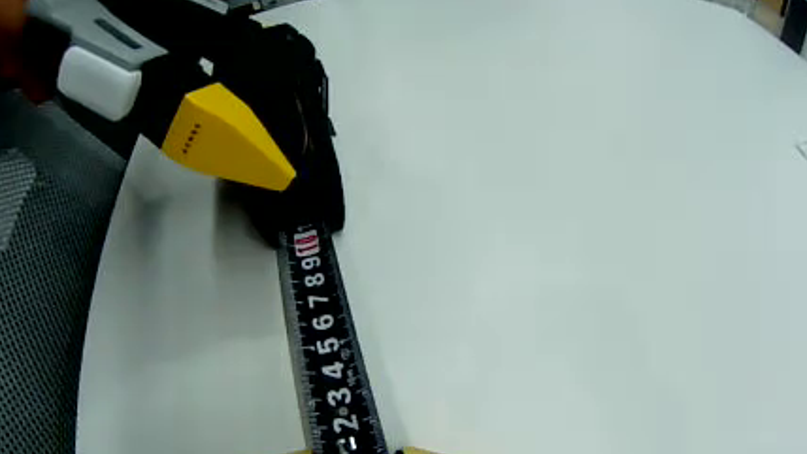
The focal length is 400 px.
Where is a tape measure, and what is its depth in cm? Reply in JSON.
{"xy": [351, 453], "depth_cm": 11.5}
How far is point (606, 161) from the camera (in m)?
0.20
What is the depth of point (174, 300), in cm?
17.9
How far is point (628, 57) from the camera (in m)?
0.27
